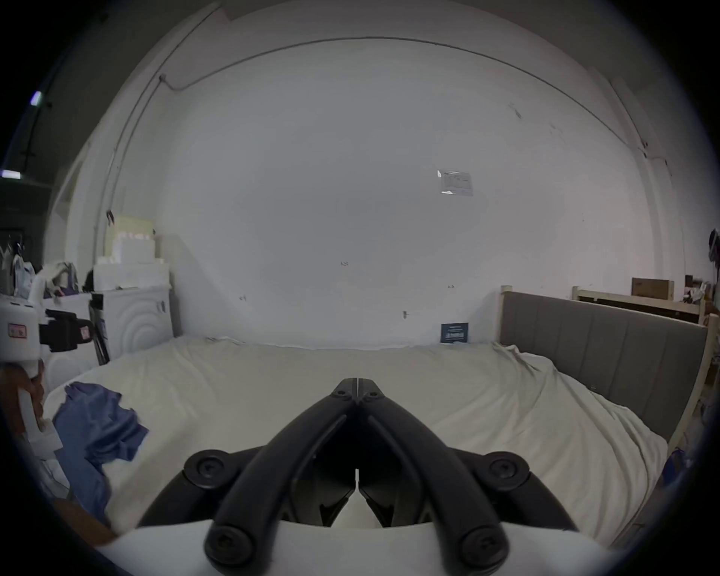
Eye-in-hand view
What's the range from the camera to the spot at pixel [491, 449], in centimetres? 33 centimetres
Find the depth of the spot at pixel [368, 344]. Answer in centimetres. 118 centimetres
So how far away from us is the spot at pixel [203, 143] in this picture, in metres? 1.13 metres
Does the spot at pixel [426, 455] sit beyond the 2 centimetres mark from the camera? Yes
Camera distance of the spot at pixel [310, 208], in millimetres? 1148 millimetres
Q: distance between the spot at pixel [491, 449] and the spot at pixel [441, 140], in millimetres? 1541 millimetres
